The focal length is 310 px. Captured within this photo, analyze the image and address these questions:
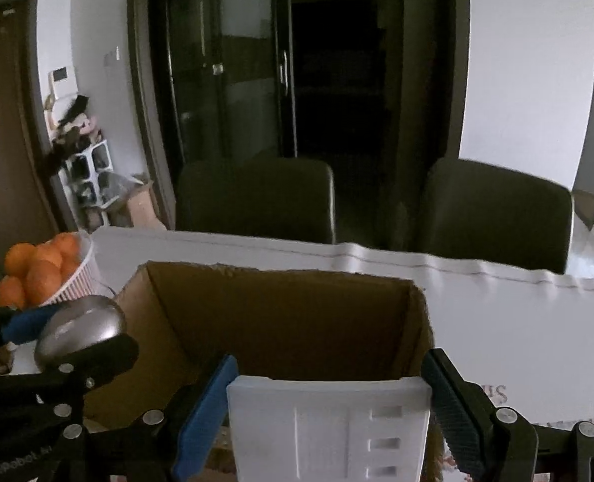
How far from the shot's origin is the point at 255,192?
0.599m

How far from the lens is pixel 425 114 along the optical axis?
4.140 ft

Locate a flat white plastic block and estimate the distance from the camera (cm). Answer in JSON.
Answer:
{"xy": [329, 434], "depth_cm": 9.0}

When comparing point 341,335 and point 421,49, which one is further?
point 421,49

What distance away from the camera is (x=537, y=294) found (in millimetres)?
368

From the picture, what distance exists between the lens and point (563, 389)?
229 millimetres

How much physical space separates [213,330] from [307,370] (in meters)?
0.094

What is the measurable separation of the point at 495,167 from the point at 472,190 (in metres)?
0.079

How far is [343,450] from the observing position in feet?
0.288

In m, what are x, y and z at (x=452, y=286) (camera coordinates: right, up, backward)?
(0.228, -0.064, -0.407)

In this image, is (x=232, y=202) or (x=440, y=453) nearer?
(x=440, y=453)

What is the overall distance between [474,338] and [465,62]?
1.067m

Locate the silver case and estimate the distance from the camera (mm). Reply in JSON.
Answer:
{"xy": [84, 324], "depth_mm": 123}

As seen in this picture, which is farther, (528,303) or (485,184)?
(485,184)

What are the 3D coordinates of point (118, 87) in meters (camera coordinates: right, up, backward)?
(-0.996, 0.863, -1.339)

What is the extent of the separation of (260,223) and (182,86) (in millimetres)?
1231

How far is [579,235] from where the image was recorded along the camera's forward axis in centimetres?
179.3

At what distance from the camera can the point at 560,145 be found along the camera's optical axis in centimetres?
90.2

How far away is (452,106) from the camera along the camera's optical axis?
100.3cm
